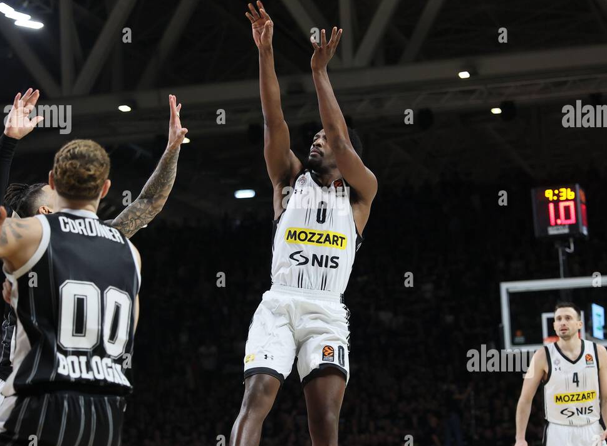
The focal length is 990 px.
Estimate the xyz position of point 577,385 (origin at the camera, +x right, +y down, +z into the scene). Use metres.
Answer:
(2.56, 1.52, 9.22)

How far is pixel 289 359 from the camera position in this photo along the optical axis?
5947 millimetres

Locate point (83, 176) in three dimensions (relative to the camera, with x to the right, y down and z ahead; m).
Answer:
(-0.92, -0.19, 4.16)

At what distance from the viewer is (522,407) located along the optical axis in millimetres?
9100

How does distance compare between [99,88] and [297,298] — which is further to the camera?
[99,88]

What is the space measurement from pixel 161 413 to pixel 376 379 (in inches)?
162

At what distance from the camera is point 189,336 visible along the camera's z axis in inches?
772

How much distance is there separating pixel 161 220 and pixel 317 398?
18660 millimetres

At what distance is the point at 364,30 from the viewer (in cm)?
2130

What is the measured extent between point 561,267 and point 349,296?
21.3 feet

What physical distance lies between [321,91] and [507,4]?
1590 centimetres

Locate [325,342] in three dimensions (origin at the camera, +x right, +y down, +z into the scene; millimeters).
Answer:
(133, 726, 6003)

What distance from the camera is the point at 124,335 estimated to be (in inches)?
164

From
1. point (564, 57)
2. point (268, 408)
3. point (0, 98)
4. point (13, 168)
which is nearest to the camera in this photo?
point (268, 408)

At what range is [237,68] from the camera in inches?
905

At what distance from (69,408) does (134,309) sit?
506mm

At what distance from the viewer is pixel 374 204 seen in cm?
2138

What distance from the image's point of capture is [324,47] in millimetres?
6258

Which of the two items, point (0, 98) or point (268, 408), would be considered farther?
point (0, 98)

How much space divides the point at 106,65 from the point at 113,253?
1730 centimetres

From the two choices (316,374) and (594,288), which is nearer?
(316,374)

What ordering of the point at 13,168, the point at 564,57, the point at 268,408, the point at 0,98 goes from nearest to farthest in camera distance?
1. the point at 268,408
2. the point at 564,57
3. the point at 0,98
4. the point at 13,168

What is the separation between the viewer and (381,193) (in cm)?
2217
